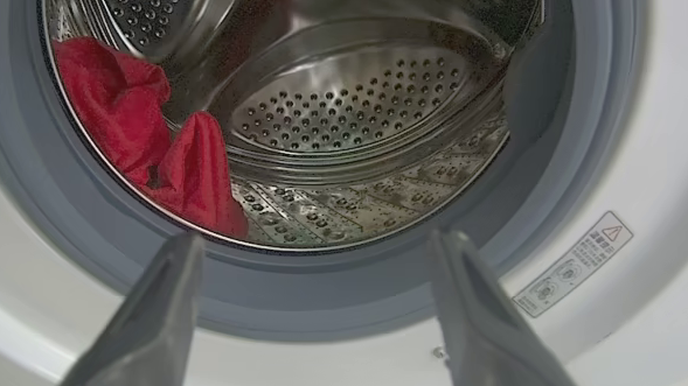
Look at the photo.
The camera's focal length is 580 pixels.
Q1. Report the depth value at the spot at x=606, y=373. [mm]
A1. 377

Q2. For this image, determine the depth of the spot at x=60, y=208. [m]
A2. 0.33

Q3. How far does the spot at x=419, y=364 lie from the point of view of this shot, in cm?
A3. 40

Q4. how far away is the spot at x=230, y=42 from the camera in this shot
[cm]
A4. 67

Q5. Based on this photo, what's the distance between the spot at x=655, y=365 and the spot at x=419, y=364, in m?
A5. 0.15

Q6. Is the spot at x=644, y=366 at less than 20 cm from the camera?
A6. no

